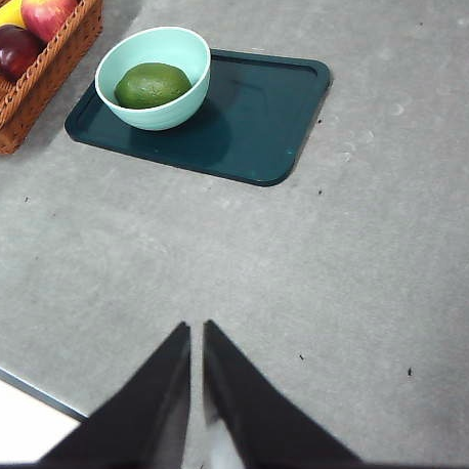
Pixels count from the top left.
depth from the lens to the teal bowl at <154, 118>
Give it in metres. about 0.449 metres
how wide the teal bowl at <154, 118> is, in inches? about 4.8 inches
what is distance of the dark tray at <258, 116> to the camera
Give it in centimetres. about 47.6 centimetres
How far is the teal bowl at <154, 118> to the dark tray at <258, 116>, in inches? about 4.3 inches
